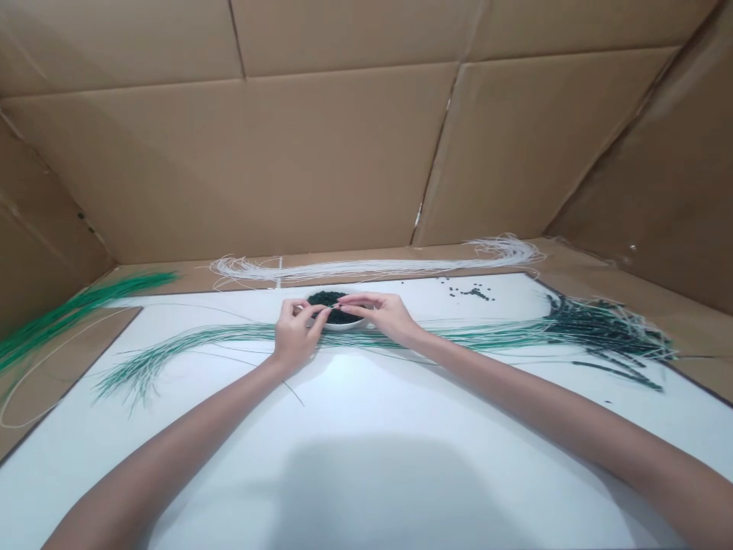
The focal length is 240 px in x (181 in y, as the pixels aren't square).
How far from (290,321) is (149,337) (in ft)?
0.87

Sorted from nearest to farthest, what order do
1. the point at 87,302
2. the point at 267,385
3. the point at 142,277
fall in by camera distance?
the point at 267,385 → the point at 87,302 → the point at 142,277

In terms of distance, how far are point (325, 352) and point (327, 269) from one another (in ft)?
0.87

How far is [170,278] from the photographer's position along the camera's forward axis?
0.47 metres

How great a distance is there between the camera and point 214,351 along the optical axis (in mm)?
320

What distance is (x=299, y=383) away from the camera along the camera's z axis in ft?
0.99

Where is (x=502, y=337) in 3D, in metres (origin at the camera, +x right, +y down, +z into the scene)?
(0.188, 0.121, 0.413)

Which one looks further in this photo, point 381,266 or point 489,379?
point 381,266

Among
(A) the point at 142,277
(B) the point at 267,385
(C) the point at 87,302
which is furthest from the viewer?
(A) the point at 142,277

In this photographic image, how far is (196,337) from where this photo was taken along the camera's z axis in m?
0.33

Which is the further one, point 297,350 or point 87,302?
point 87,302

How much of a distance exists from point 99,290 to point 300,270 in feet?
1.47

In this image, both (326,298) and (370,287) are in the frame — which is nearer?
(326,298)

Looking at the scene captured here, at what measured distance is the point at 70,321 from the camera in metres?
0.32

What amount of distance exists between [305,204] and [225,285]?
2.959 ft

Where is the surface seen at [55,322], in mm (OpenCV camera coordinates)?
(-551, 116, 309)

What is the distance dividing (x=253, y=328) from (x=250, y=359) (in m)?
0.07

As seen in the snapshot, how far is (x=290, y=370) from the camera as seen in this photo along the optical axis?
0.30 m

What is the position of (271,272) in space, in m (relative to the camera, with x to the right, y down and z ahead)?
(-0.216, -0.007, 0.520)

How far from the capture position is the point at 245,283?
47.7cm

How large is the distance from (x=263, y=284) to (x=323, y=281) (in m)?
0.13

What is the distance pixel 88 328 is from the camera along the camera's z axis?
0.32 metres

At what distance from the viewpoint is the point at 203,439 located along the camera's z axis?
0.677 ft
